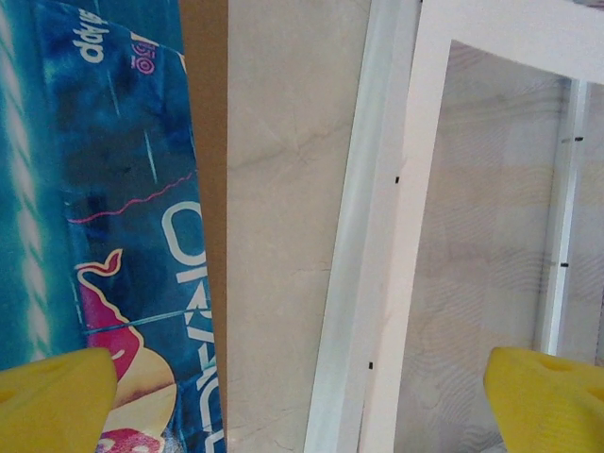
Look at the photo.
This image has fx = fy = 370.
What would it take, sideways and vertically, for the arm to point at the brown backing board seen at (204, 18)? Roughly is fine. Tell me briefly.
I'd say 2 in left and 3 in up.

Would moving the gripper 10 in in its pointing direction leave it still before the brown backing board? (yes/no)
No.

